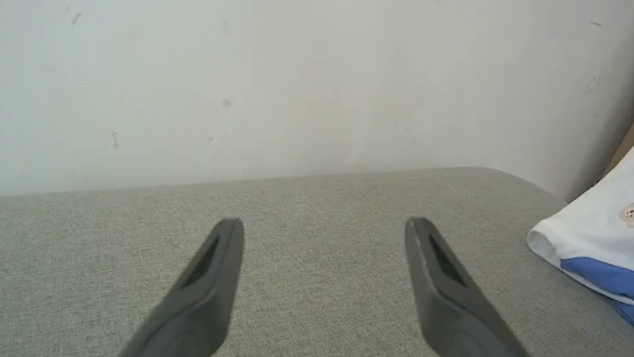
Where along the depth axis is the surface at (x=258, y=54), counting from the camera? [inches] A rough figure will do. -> Approximately 19 inches.
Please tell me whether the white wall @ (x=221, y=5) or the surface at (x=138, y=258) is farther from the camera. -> The white wall @ (x=221, y=5).
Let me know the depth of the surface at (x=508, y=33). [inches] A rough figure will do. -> Approximately 25 inches.
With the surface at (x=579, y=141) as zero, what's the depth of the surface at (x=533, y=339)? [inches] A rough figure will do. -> Approximately -25 inches.
